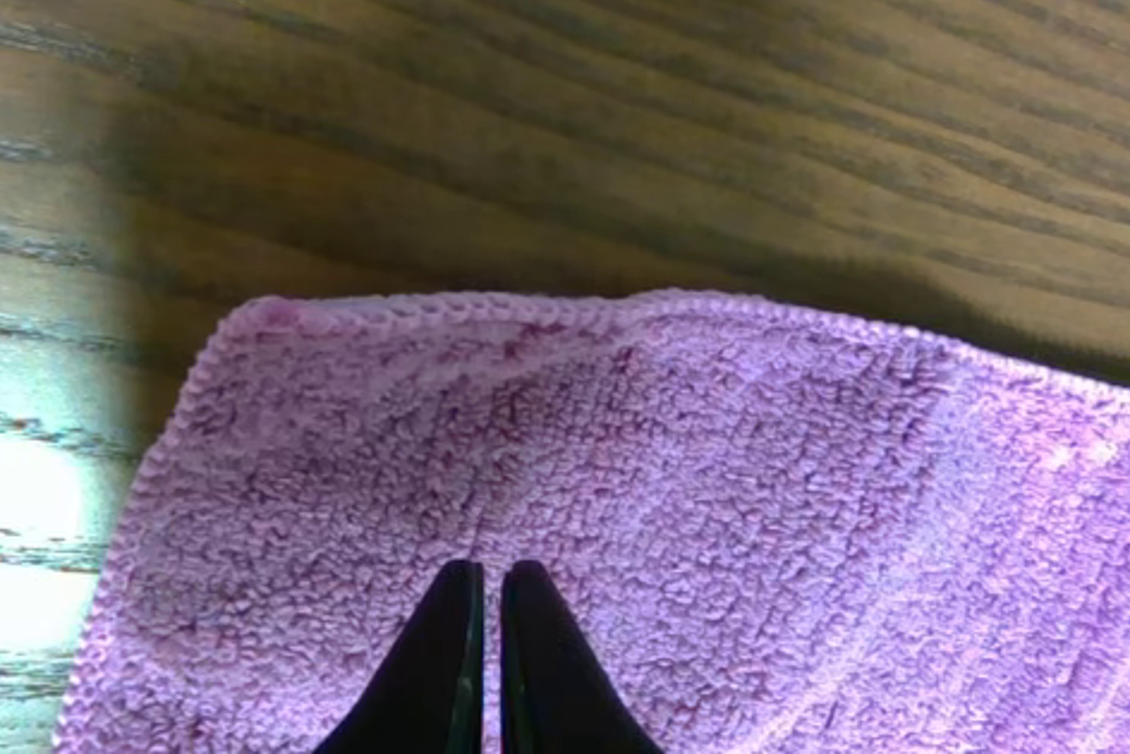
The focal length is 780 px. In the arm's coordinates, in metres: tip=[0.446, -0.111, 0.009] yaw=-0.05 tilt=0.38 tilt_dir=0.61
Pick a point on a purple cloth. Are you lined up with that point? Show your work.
Purple cloth: at (889, 537)
Going straight down, the gripper lands at: (447, 540)
Gap right in the picture ≈ 0.077 m
Gap up in the picture ≈ -0.009 m
Picture right, in the arm's axes = (cos(yaw), sin(yaw)) = (cos(-0.05), sin(-0.05)) = (0.999, -0.050)
Picture up, in the arm's axes = (-sin(yaw), cos(yaw)) = (0.050, 0.999)
Move = gap right × picture right + gap up × picture up = 0.077 × (0.999, -0.050) + (-0.009) × (0.050, 0.999) = (0.076, -0.013) m
Target = tip + move = (0.446, -0.111) + (0.076, -0.013) = (0.522, -0.124) m
Length of the move = √(0.076² + (-0.013)²) = 0.077 m
Lined up (within 0.02 m)? 0.077 ≥ 0.02, so no
